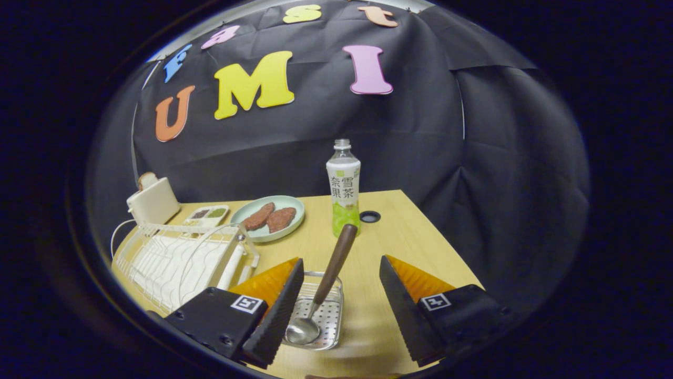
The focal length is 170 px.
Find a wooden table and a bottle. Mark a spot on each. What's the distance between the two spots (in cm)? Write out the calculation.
Wooden table: at (405, 247), depth ~ 29.3 cm
Bottle: at (343, 189), depth ~ 28.2 cm
Offset across the image ~ 17.2 cm
Depth offset = 29.3 - 28.2 = 1.1 cm
Total distance = sqrt(offset across the image**2 + depth offset**2) = sqrt(17.2**2 + 1.1**2) = 17.2 cm
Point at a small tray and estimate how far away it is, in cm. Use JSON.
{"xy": [207, 215], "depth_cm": 42.1}
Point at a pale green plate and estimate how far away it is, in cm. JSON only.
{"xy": [244, 213], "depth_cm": 41.5}
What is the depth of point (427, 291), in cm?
7.8
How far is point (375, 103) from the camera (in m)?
0.512
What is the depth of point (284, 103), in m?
0.488
